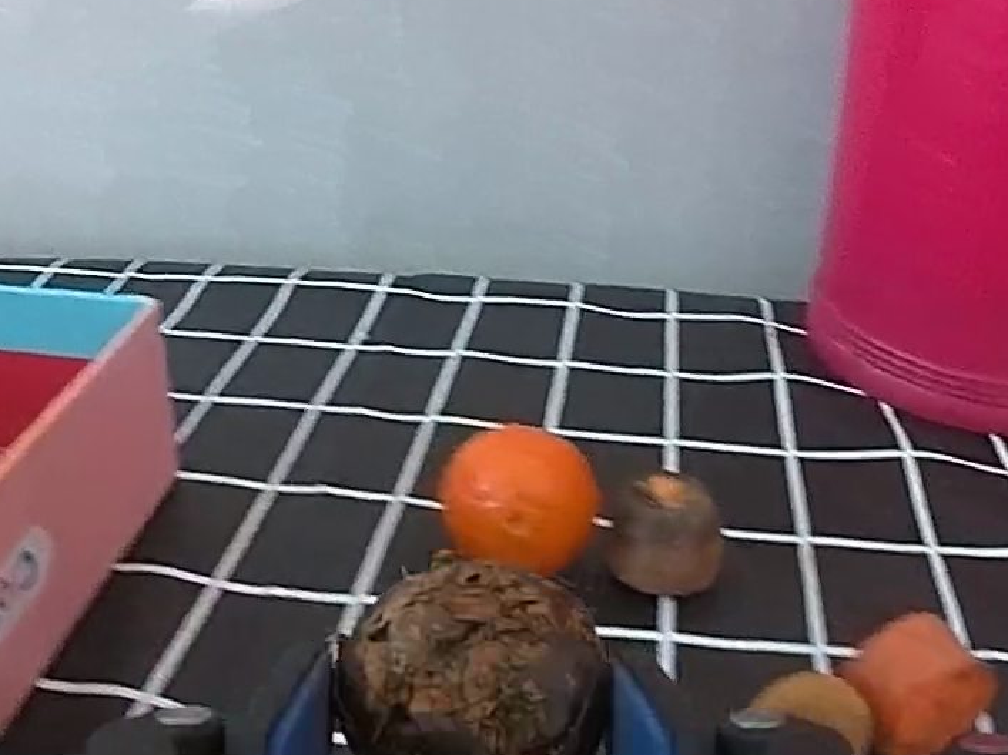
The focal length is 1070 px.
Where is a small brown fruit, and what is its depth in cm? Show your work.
Position in the image: (666, 544)
Edges: (665, 470), (665, 596)
Size in pixels = 596 - 470 = 126 px
Real size ≈ 3.2 cm
Distance = focal length × real size / size in pixels = 1070 × 3.2 / 126 = 27.2 cm
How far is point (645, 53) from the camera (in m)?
0.429
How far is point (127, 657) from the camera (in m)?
0.247
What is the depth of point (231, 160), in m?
0.483
